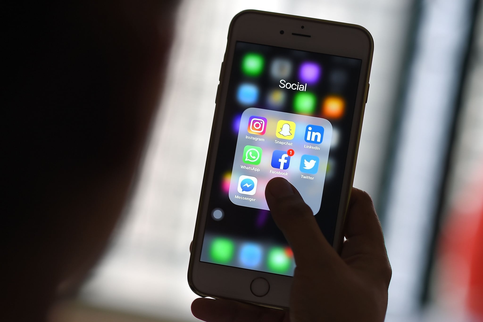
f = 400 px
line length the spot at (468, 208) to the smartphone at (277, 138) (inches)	7.1
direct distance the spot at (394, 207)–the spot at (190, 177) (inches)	6.1
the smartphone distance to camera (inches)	8.6
